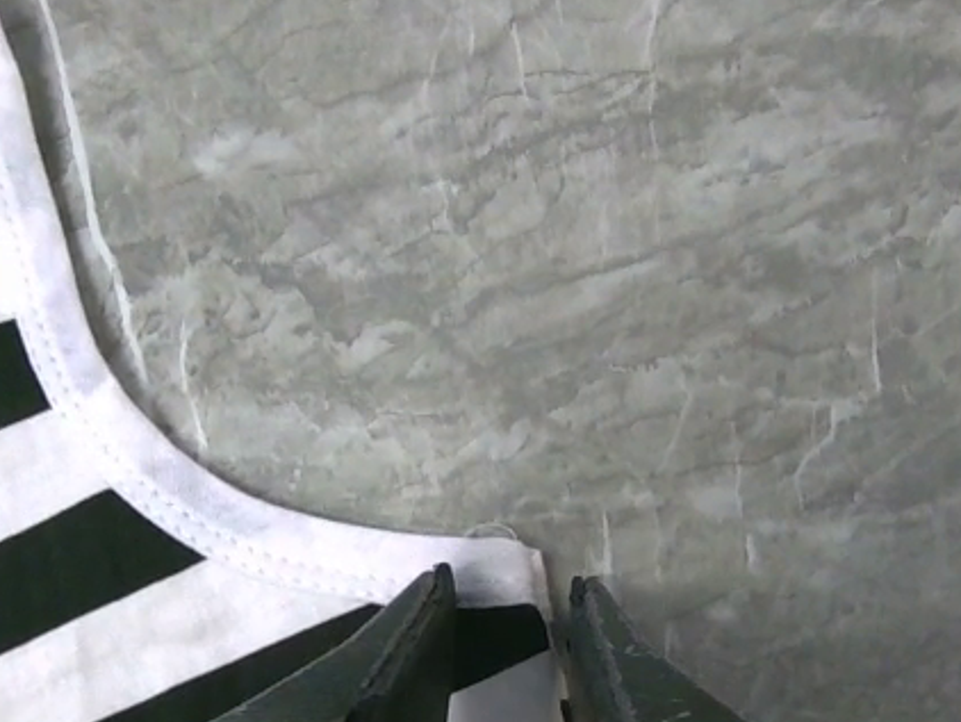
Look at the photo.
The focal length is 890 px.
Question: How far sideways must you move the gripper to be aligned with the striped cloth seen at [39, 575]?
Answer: Best guess: 3.5 in left.

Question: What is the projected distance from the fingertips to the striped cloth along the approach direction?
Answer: 0.4 in from the fingertips.

